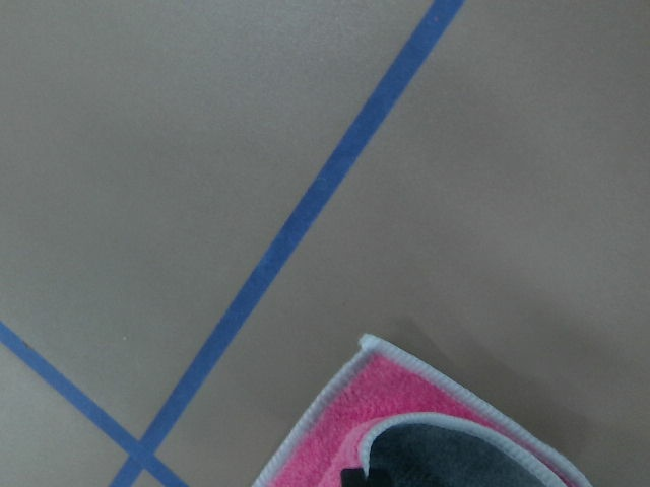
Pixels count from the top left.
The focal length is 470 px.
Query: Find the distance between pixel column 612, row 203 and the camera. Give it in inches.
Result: About 6.9 in.
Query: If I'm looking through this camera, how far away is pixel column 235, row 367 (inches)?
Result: The depth is 8.7 in.
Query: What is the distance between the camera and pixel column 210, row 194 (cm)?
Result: I'd estimate 21.4 cm.
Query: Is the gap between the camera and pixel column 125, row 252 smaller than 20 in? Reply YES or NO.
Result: YES
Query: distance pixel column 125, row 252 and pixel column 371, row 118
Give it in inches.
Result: 5.3 in or so.
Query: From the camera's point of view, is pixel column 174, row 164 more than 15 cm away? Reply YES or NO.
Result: YES
